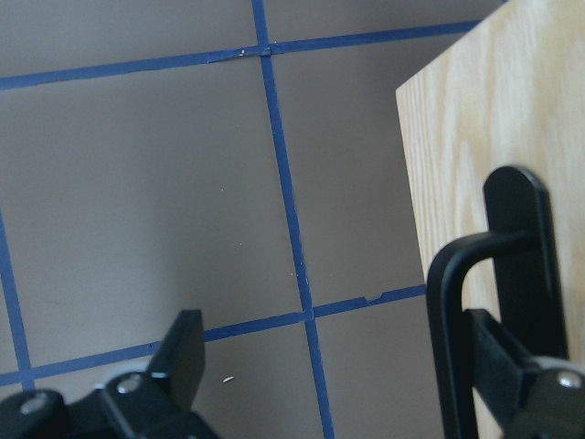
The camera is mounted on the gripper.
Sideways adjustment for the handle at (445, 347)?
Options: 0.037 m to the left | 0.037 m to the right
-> 0.037 m to the right
